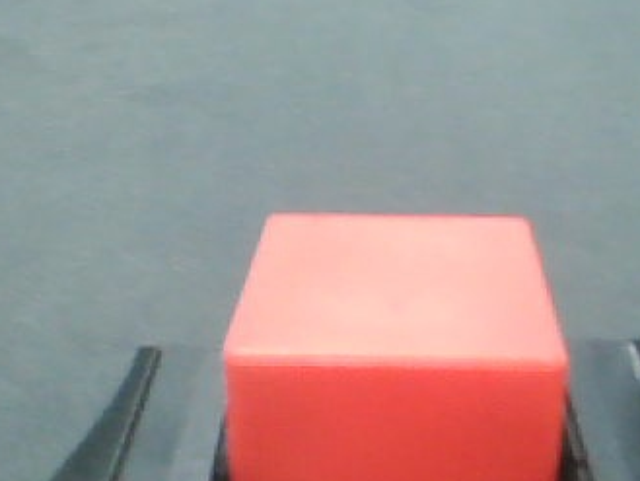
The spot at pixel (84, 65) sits 0.691 m from the camera.
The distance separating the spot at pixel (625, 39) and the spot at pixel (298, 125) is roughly 0.266 m.
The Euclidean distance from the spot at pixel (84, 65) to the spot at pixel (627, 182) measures 0.384 m.
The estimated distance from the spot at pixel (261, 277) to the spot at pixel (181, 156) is 0.479 m.
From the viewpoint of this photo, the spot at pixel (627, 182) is 0.542 m away.
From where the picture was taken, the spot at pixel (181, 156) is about 0.585 m away.
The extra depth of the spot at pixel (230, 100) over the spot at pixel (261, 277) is 0.529 m.
